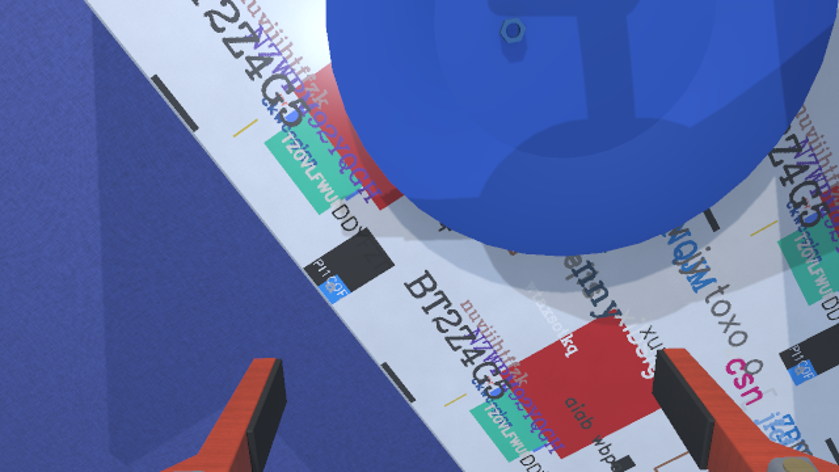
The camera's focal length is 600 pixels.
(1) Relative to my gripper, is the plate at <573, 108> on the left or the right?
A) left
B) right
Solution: B
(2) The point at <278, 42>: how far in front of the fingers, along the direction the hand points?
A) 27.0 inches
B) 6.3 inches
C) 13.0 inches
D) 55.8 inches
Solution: B
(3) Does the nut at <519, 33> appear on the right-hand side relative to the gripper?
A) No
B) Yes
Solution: B
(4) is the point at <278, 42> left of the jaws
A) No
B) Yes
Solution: B
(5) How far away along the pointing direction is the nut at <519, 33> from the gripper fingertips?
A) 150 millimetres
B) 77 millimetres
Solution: A
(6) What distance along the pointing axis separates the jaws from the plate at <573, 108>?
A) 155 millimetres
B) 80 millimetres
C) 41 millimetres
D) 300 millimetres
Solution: A
